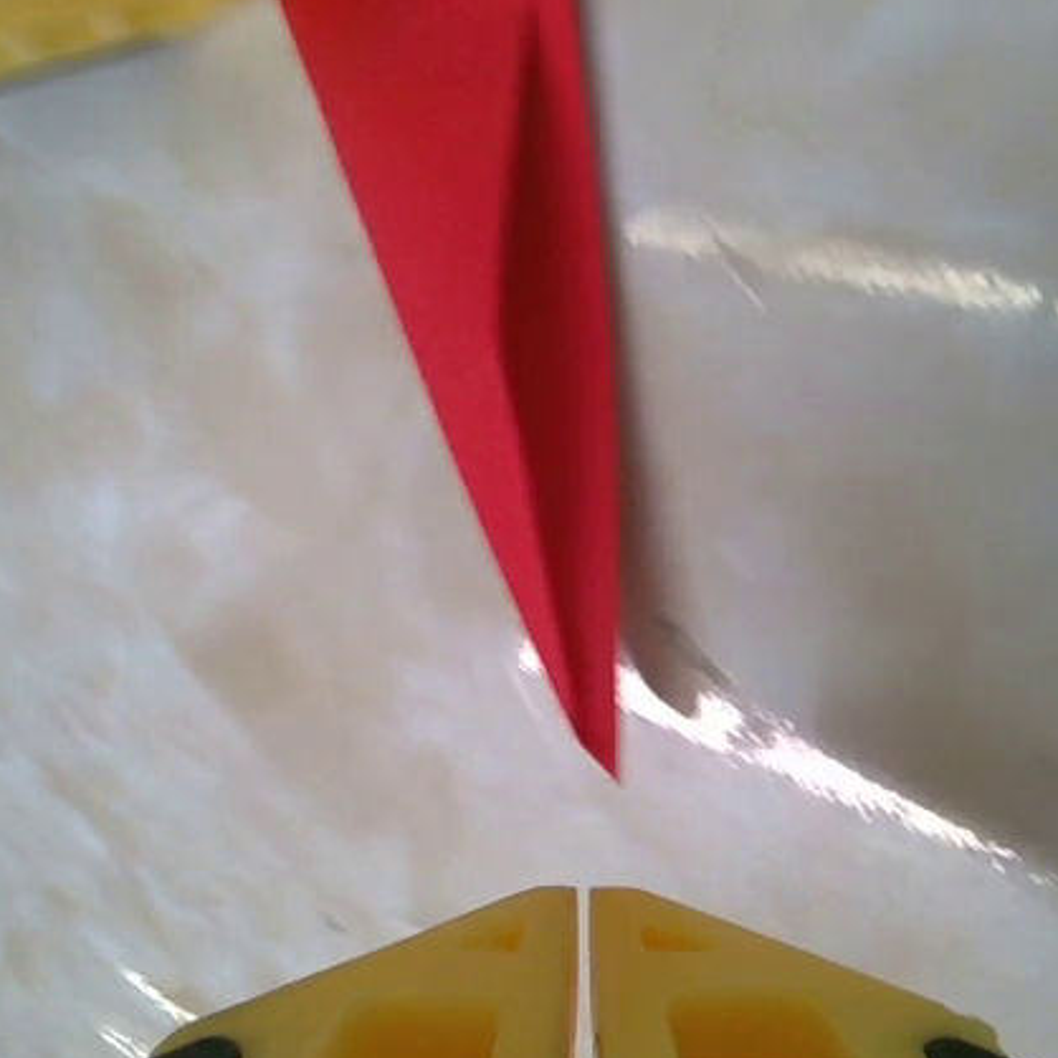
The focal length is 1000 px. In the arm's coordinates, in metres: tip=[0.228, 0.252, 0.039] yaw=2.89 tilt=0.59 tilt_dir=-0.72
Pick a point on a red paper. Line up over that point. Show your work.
Red paper: pixel (441, 51)
Going straight down, the gripper lands at: (708, 816)
Gap right in the image ≈ -0.032 m
Gap up in the image ≈ 0.087 m
Image right, in the arm's axes = (cos(yaw), sin(yaw)) = (cos(2.89), sin(2.89)) = (-0.969, 0.249)
Image up, in the arm's axes = (-sin(yaw), cos(yaw)) = (-0.249, -0.969)
Move = gap right × image right + gap up × image up = -0.032 × (-0.969, 0.249) + 0.087 × (-0.249, -0.969) = (0.009, -0.092) m
Goal = tip + move = (0.228, 0.252) + (0.009, -0.092) = (0.237, 0.160) m
Length of the move = √(0.009² + (-0.092)²) = 0.092 m
Lined up before moving (within 0.02 m)? 0.092 ≥ 0.02, so no
